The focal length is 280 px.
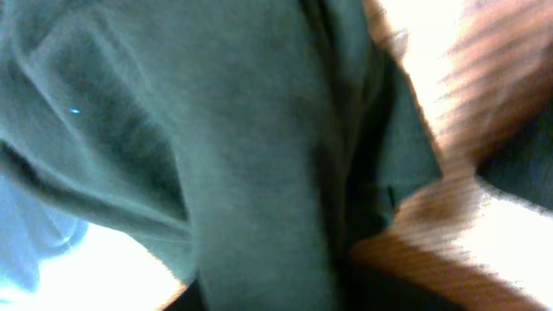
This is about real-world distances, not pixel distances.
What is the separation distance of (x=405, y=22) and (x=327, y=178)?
1.80 inches

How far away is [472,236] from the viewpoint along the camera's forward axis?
0.279ft

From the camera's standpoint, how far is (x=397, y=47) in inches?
2.97

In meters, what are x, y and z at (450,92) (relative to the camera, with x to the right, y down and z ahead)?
(0.047, -0.016, 0.074)

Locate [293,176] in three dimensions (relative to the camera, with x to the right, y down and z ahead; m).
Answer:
(0.005, 0.005, 0.067)

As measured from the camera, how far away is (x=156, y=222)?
11.0 centimetres

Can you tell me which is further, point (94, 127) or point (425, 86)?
point (94, 127)

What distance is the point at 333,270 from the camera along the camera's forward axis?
70 millimetres

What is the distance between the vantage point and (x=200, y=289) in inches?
2.51

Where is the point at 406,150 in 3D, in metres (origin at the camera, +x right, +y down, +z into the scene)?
(0.037, -0.001, 0.077)

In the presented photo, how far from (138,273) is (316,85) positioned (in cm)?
13.9

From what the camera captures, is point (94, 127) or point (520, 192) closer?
point (520, 192)

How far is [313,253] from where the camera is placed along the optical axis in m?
0.067

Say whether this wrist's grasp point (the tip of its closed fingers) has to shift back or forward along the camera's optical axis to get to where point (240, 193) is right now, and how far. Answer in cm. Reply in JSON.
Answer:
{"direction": "back", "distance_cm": 2.7}

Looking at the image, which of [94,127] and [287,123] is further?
[94,127]

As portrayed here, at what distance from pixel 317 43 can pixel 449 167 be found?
5.2 cm

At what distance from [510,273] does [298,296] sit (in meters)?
0.068

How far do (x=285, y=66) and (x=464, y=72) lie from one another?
0.152 feet

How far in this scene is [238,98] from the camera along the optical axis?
6.7 cm

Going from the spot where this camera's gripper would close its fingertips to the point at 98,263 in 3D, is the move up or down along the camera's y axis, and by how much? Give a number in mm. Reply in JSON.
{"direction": "down", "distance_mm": 23}

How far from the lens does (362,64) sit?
0.070 meters

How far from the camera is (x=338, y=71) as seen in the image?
2.79 inches

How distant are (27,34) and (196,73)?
7.3cm

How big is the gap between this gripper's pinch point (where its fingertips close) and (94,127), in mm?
77

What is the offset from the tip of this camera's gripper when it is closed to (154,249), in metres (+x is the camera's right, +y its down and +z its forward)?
(-0.053, 0.007, 0.029)
